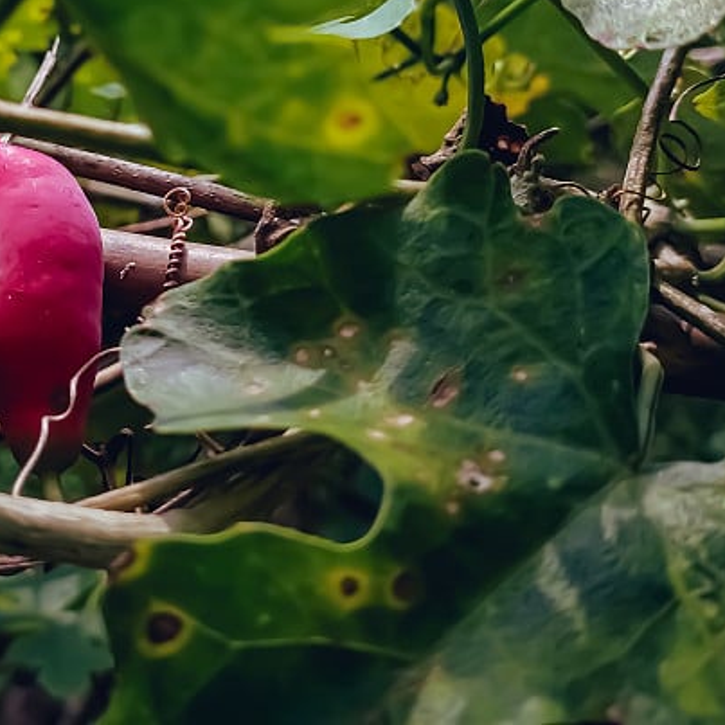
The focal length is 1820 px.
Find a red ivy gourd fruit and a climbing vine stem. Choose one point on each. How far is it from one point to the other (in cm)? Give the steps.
Red ivy gourd fruit: at (33, 297), depth ≈ 26.8 cm
Climbing vine stem: at (466, 38), depth ≈ 28.5 cm
Offset across the image ≈ 7.7 cm
Depth offset = 28.5 - 26.8 = 1.7 cm
Distance = sqrt(offset across the image^2 + depth offset^2) = sqrt(7.7^2 + 1.7^2) = 7.9 cm
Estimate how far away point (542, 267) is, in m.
0.259
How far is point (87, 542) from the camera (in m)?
0.242
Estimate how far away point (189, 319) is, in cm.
25.8
